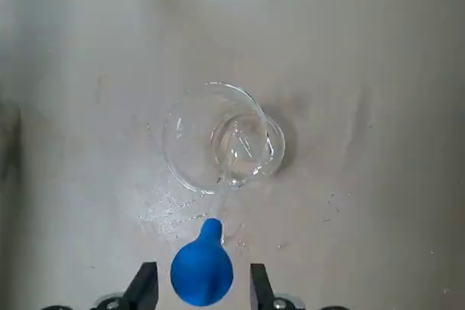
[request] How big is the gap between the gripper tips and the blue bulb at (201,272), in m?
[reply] 0.010 meters
